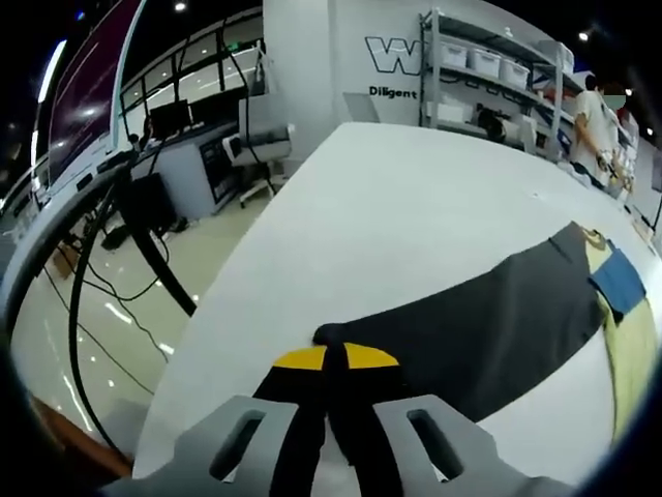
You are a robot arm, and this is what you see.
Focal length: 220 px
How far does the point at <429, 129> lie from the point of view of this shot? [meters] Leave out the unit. 0.732
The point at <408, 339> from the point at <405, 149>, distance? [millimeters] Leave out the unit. 458
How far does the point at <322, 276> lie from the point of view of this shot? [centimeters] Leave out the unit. 17.3
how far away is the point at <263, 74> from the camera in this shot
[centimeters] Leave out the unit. 156.7
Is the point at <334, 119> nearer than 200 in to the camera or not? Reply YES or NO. YES.
